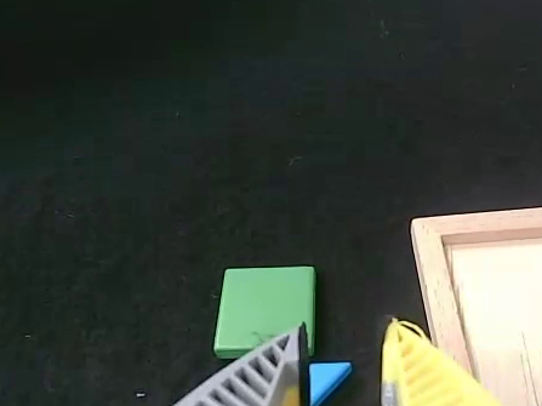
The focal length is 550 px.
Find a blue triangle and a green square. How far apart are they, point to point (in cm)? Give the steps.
Blue triangle: at (327, 375), depth ≈ 18.4 cm
Green square: at (266, 302), depth ≈ 20.1 cm
Difference in the image plane ≈ 3.2 cm
Depth difference = 20.1 − 18.4 = 1.7 cm
Distance = √(difference in the image plane² + depth difference²) = √(3.2² + 1.7²) = 3.6 cm
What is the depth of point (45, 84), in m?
0.296
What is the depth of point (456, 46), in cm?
29.6
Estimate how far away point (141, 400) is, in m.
0.191
